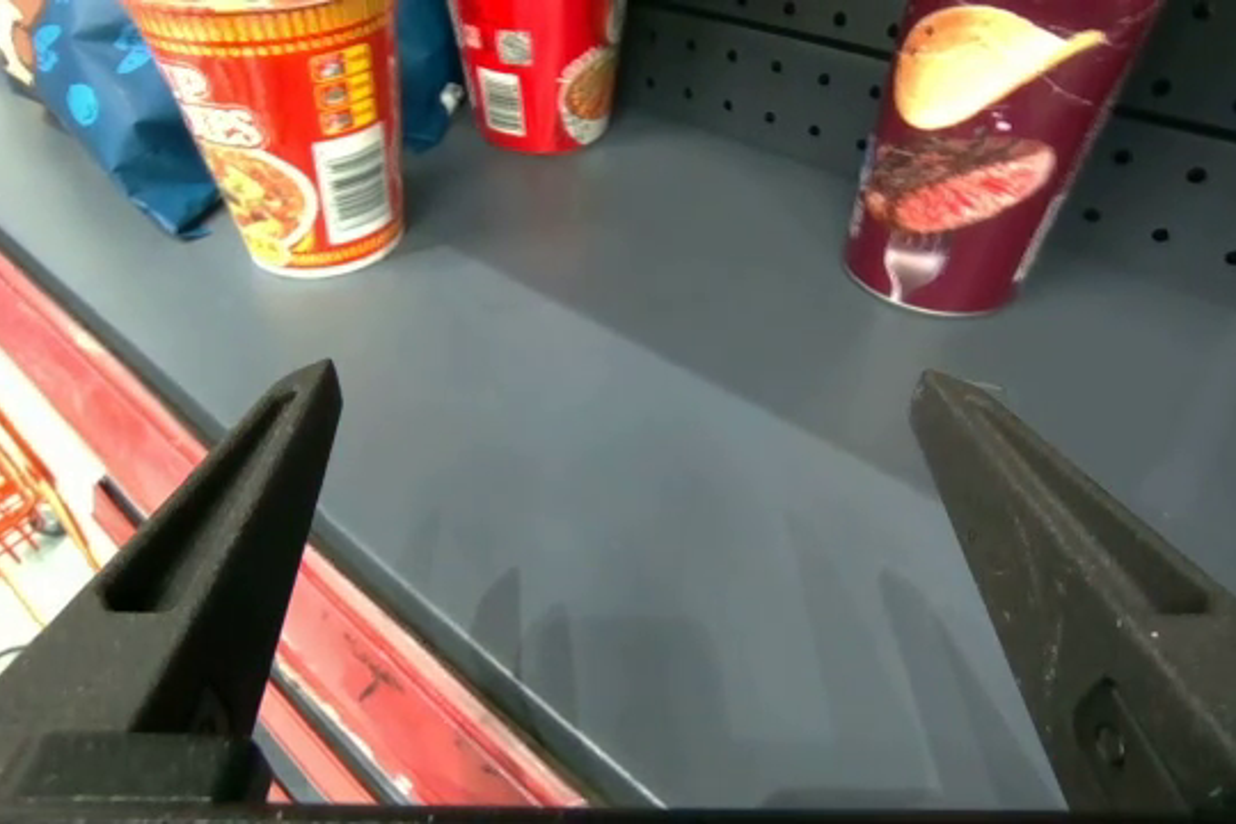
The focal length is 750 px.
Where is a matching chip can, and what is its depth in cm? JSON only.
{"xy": [980, 149], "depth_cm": 23.7}
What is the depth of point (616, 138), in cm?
36.8
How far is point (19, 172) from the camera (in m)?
0.34
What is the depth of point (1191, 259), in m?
0.29
